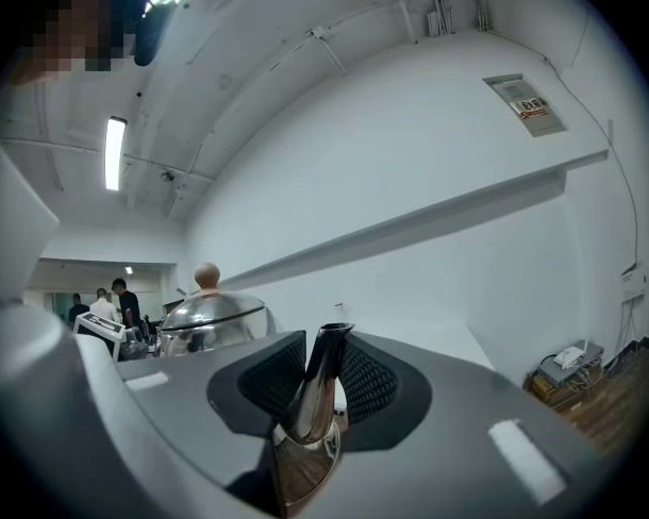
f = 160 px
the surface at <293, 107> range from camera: 3.9 feet
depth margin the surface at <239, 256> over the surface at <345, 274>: 1.4 feet
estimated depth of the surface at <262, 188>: 4.5 feet
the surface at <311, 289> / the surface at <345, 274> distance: 1.0 feet
